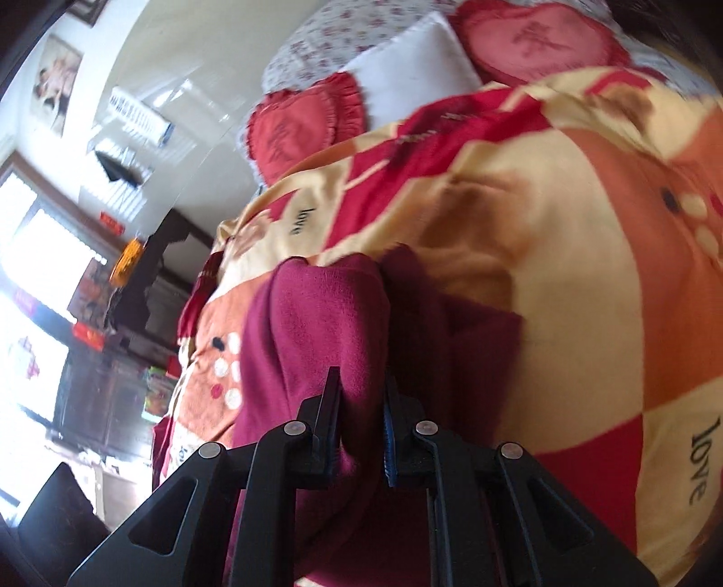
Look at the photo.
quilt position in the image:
(588, 279)
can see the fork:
No
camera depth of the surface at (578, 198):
13.7 cm
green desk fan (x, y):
No green desk fan in view
